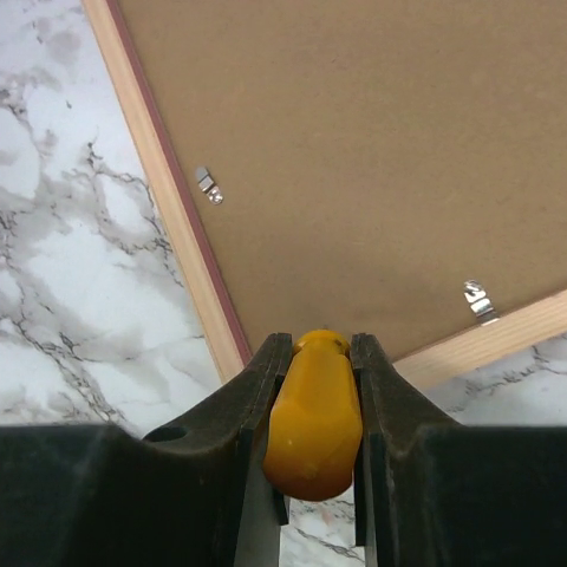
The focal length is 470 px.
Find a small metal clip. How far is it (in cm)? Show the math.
Position in the image: (476, 295)
Edges: (468, 281), (490, 323)
Span in the image = sqrt((490 - 468)^2 + (323 - 281)^2) = 47 px
Physical span: about 2.0 cm
Distance = focal length * physical span / span in the image = 470 * 2.0 / 47 = 20.0 cm
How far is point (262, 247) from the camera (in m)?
0.237
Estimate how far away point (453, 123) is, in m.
0.209
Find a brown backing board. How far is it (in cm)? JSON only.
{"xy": [401, 150], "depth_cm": 21.6}
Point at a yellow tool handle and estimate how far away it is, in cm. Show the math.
Position in the image: (315, 422)
Edges: (273, 409), (361, 421)
Span in the image = sqrt((361 - 273)^2 + (421 - 409)^2) = 89 px
Physical span: about 1.6 cm
Distance = focal length * physical span / span in the image = 470 * 1.6 / 89 = 8.4 cm
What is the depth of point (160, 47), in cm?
26.1
